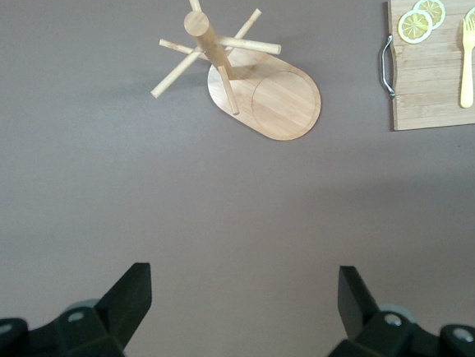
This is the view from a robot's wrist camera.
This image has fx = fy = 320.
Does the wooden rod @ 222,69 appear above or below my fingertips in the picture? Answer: above
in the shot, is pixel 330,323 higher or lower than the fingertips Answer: lower
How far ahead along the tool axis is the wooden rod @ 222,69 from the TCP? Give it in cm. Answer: approximately 31.1 cm
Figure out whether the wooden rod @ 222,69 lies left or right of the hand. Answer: left
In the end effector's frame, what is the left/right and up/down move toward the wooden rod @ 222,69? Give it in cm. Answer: left: 5.3 cm, then up: 17.1 cm
